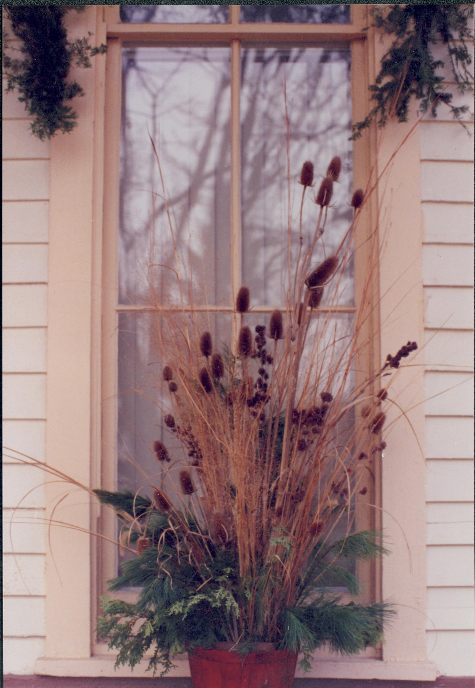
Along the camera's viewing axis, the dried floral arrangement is 1.4 m out.
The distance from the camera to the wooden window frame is 1.8 m.
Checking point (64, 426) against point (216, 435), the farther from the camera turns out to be point (64, 426).
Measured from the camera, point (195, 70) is 1.8 m away.
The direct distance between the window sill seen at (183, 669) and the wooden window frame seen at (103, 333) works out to 0.9 m.
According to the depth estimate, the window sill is 1.6 m from the camera.
